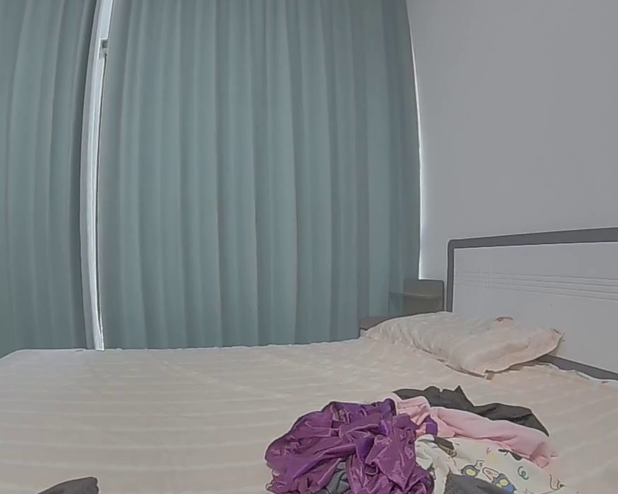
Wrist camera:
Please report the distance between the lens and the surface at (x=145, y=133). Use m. 1.71 m
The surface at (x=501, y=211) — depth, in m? 1.45 m
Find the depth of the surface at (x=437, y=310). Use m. 1.81 m
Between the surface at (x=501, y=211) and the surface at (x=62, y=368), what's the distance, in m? 1.75 m
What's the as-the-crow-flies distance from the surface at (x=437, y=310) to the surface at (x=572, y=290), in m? 0.79 m
